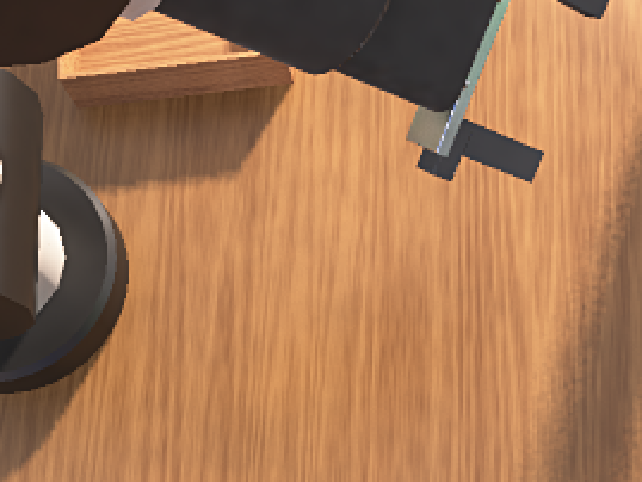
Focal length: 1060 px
<question>What is the distance between the camera and the surface at x=184, y=356, in cm?</question>
<answer>62.5cm</answer>
<question>In this photo, does the surface at x=363, y=416 lie less than 36cm from the point the shot was taken from? True or false?</question>
<answer>False</answer>
<question>depth of the surface at x=399, y=89
Answer in cm.</question>
<answer>40.2cm</answer>
<question>Based on this photo, what's the distance between the surface at x=399, y=89 and the surface at x=184, y=356, in cm?</question>
<answer>27.8cm</answer>
<question>The surface at x=363, y=416 from the surface at x=435, y=194, distance, in cm?</question>
<answer>14.3cm</answer>
